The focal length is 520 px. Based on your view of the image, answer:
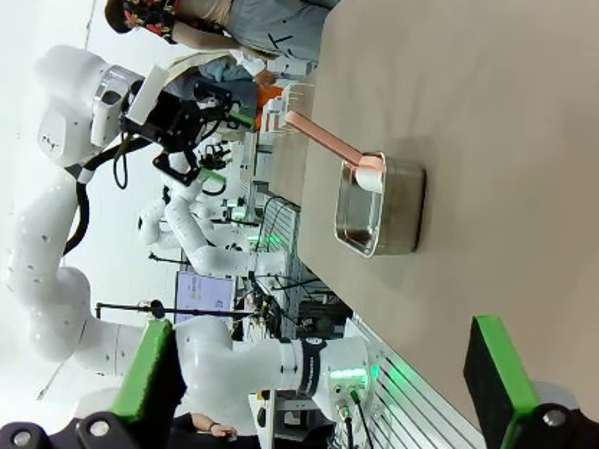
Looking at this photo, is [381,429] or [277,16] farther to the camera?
[277,16]

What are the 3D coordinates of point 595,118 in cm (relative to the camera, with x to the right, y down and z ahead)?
(21.2, -7.5, 32.7)

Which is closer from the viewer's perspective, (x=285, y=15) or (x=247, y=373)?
(x=247, y=373)

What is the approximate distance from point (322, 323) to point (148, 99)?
1.771 metres

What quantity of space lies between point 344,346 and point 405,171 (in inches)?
23.87

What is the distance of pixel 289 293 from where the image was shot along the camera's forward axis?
7.024ft

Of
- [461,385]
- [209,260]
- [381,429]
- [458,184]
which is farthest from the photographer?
[209,260]

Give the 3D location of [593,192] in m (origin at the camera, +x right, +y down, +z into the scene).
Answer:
(0.207, -0.020, 0.327)

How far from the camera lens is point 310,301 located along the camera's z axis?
87.56 inches

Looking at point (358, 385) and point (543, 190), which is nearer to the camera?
point (543, 190)

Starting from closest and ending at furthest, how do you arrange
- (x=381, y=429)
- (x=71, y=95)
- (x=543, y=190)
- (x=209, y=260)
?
1. (x=543, y=190)
2. (x=71, y=95)
3. (x=381, y=429)
4. (x=209, y=260)

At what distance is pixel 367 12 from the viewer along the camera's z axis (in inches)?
34.38

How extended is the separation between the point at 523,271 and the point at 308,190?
80.9cm

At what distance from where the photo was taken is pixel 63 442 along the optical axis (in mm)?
95

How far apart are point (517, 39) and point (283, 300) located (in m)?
1.816

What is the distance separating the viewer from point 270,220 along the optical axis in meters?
2.831

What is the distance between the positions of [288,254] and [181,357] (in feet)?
4.027

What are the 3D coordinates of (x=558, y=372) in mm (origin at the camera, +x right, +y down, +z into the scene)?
(191, 114, 347)

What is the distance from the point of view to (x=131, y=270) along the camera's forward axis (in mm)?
4824

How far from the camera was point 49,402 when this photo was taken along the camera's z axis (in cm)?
428.4

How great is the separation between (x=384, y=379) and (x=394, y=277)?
42.9cm

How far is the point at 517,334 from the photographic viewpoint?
1.323ft

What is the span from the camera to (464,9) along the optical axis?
20.63 inches
